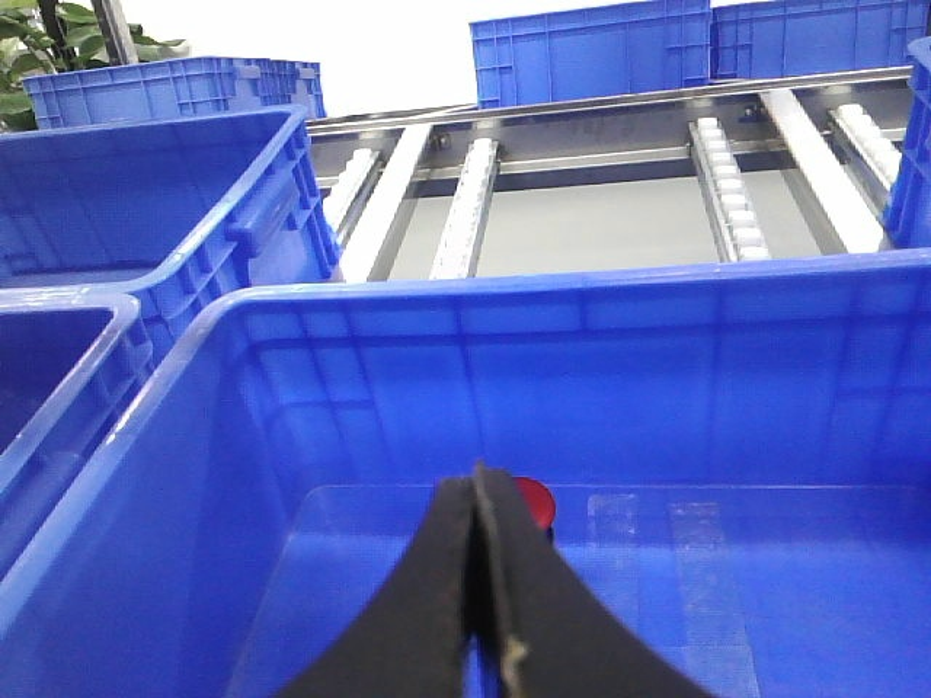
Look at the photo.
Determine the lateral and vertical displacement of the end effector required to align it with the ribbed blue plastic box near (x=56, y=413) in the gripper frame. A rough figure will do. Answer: Left: 182 mm and down: 74 mm.
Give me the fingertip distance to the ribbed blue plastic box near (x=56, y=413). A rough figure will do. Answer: 275 mm.
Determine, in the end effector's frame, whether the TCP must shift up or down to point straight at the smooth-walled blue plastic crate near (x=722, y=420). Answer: Down.
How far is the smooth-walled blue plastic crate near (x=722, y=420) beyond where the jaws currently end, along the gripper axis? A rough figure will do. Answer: 266 mm.
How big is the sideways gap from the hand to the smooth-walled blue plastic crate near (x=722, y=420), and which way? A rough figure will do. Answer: Right: 147 mm.
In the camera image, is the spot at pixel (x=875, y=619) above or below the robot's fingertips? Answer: Below.
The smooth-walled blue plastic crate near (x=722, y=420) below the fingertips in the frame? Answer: No.
